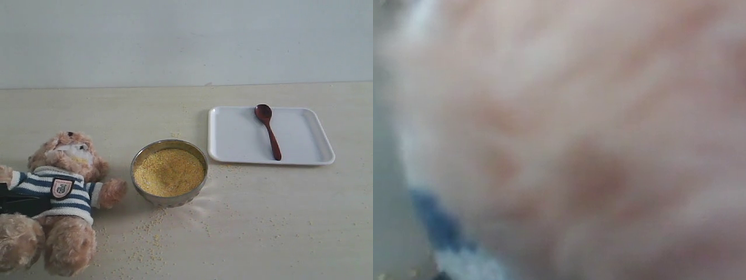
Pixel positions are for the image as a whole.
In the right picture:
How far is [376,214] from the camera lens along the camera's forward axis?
5.72 inches

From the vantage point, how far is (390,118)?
0.497ft

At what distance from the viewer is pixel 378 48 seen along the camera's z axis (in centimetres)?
15.1

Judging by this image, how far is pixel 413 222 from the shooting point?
0.15 m

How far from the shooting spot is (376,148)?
0.15 metres
